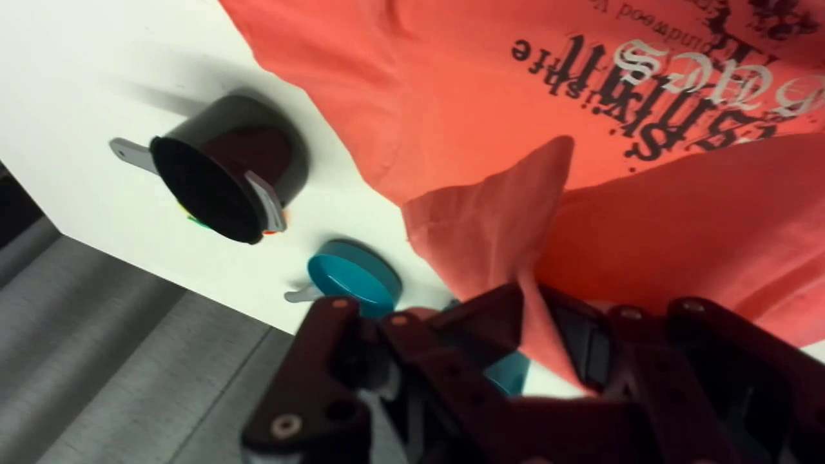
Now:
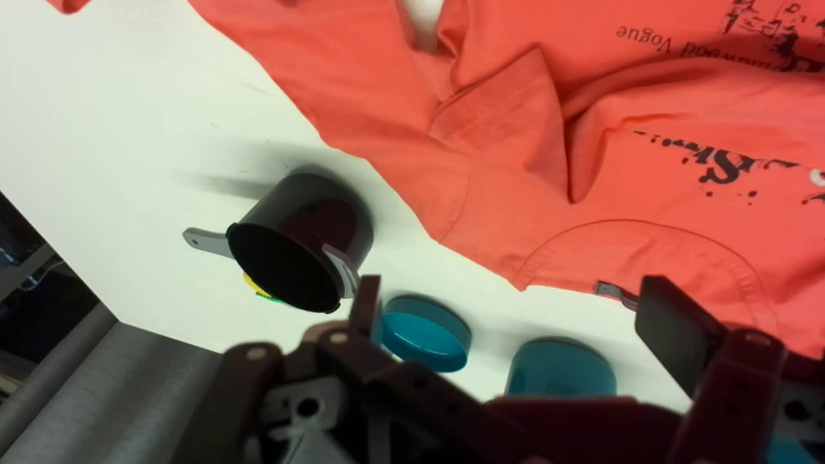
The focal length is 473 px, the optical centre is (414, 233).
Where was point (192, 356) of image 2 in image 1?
[138, 279]
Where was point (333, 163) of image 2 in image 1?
[270, 89]
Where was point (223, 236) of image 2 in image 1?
[147, 149]
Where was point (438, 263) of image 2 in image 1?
[373, 209]
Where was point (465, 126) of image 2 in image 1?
[400, 65]
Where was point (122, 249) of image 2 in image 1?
[60, 156]
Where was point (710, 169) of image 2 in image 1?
[635, 144]
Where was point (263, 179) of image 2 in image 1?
[198, 97]
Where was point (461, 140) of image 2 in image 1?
[395, 80]
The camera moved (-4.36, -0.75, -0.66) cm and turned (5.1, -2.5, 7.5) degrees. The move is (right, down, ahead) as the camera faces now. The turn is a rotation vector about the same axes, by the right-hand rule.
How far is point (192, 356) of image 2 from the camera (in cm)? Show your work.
Match in image 1: (138, 279)
Lens distortion: small
Corrected for the turn = (138, 279) rotated by (-5.1, 2.5, -7.5) degrees = (172, 355)
Shift in x = 172 - 192 = -20 px
Pixels from centre = 172 - 414 = -242 px
Depth = (focal length * move right - pixels from centre * move ahead) / shift = (473 * (-4.36) - (-242) * (-0.66)) / (-20) = (-2062.28 - 159.72) / (-20) = -2222 / (-20) = 111.1 cm
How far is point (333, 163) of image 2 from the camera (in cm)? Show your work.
Match in image 1: (270, 89)
Lens distortion: small
Corrected for the turn = (270, 89) rotated by (-5.1, 2.5, -7.5) degrees = (281, 153)
Shift in x = 281 - 333 = -52 px
Pixels from centre = 281 - 414 = -133 px
Depth = (focal length * move right - pixels from centre * move ahead) / shift = (473 * (-4.36) - (-133) * (-0.66)) / (-52) = (-2062.28 - 87.78) / (-52) = -2150.06 / (-52) = 41.3 cm
